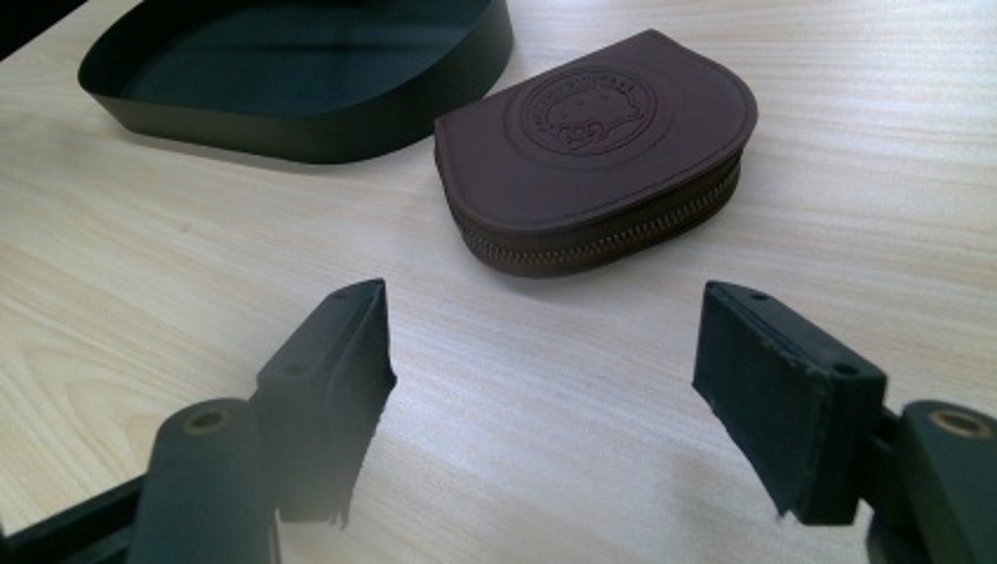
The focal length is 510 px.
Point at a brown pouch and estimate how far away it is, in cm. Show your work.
Position in the image: (591, 158)
Edge pixels: (454, 218), (752, 95)
Size in the image = √((752 - 454)² + (218 - 95)²) = 322 px
True size ≈ 10.7 cm
Distance from the camera = focal length × true size / size in the image = 510 × 10.7 / 322 = 16.9 cm
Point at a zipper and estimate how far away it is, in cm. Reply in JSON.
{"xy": [629, 240], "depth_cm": 16.6}
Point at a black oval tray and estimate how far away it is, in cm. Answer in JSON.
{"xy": [309, 81], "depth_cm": 29.5}
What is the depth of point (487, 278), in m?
0.184
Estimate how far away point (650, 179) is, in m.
0.158
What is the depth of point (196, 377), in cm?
19.2
